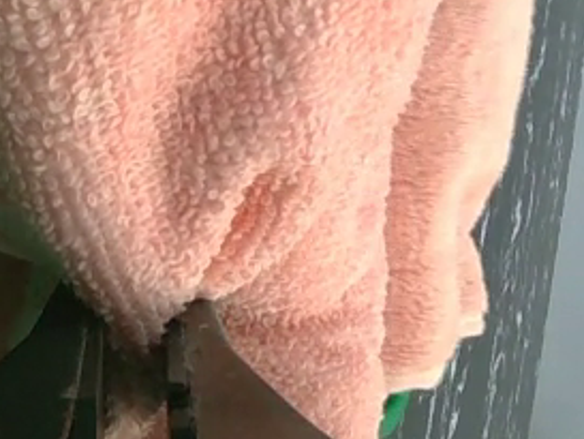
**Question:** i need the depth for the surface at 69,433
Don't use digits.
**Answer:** three inches

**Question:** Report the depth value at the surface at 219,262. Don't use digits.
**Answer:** five inches

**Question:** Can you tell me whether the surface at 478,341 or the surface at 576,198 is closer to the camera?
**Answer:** the surface at 478,341

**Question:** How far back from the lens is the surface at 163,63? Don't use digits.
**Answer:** four inches

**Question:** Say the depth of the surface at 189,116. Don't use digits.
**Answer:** four inches

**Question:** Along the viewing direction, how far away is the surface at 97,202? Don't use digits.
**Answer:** four inches

